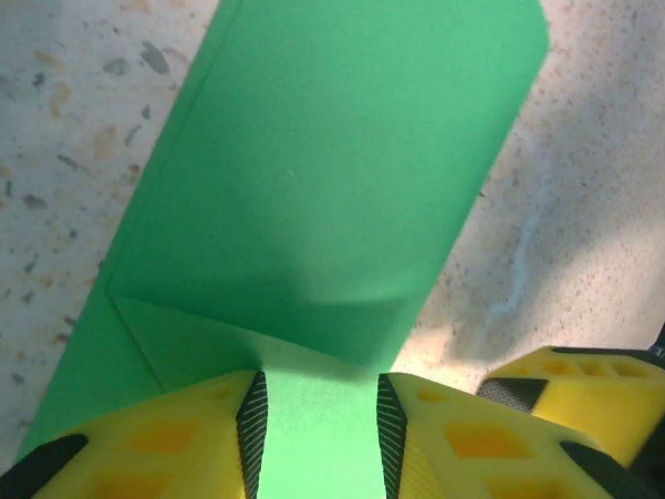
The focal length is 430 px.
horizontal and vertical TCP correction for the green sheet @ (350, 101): 1 centimetre right, then 6 centimetres up
